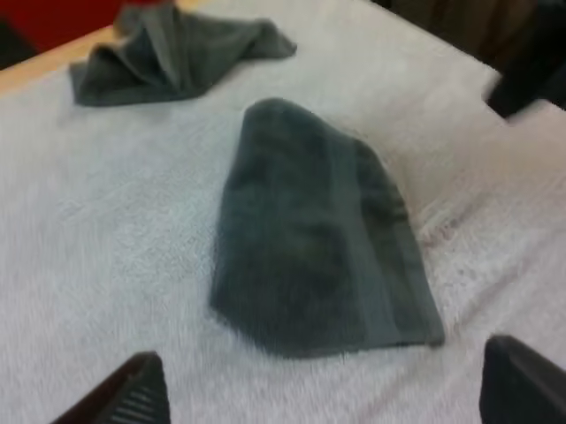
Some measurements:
What's the 3D distance the spot at pixel x=355, y=89 to the spot at pixel x=185, y=261 (cm)? Answer in JSON. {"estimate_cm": 27.4}
Using depth, how far is the spot at pixel x=458, y=166 from the spot at pixel x=260, y=366 (cm)? Answer in JSON. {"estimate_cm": 27.3}
Need to know if the spot at pixel x=350, y=141 is further from the camera than the spot at pixel x=185, y=261. Answer in JSON. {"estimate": true}
Estimate how far from the lens the spot at pixel x=3, y=336 is. Answer in cm. Answer in JSON. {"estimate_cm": 38.9}
What's the depth of the spot at pixel x=355, y=89 in this frame (cm)? Answer in JSON. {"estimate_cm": 58.2}
Distance from the spot at pixel x=350, y=141 to the spot at pixel x=97, y=71 (cm)? Answer in JSON. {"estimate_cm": 26.4}
Is the spot at pixel x=458, y=166 more in the foreground than the spot at pixel x=260, y=366? Answer in JSON. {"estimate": false}
